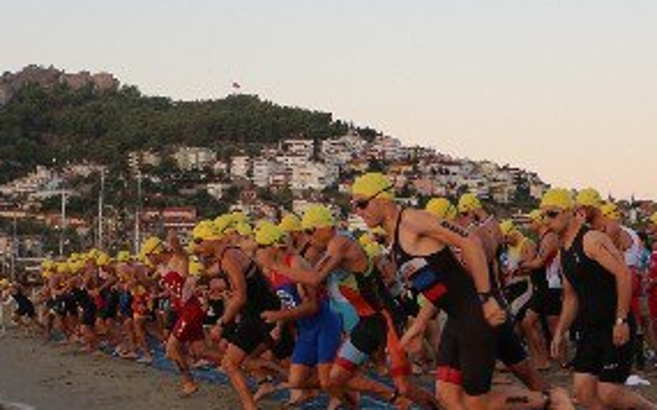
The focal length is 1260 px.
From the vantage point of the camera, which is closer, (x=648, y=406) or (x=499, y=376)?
(x=648, y=406)

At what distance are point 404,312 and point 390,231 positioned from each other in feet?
19.8

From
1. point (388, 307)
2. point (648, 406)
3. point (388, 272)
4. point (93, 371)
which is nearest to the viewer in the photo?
point (648, 406)

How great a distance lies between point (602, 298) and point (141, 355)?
13.1 metres

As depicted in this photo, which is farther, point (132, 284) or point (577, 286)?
point (132, 284)

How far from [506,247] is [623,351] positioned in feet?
21.8

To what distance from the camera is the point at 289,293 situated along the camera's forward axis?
11.7 metres

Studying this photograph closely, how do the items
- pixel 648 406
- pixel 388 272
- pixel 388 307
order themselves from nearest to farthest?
pixel 648 406
pixel 388 307
pixel 388 272

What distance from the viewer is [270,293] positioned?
449 inches

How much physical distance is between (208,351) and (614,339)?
7.21 m

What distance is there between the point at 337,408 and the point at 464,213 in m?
3.10

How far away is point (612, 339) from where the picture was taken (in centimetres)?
793

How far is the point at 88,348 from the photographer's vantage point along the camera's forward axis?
23796 millimetres

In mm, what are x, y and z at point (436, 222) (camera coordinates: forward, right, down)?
(7074, 614, 99)

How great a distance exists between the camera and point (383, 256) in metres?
12.8

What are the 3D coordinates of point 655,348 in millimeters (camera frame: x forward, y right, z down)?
(14145, 3752, 1652)

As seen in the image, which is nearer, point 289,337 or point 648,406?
point 648,406

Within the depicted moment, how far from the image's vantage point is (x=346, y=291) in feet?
34.0

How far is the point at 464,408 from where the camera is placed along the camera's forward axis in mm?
7033

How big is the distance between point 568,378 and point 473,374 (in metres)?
6.30

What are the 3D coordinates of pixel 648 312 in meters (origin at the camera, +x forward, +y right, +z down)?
(14.17, 3.67, 1.23)

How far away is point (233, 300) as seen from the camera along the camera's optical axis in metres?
11.0

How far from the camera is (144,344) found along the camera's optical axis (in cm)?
2000
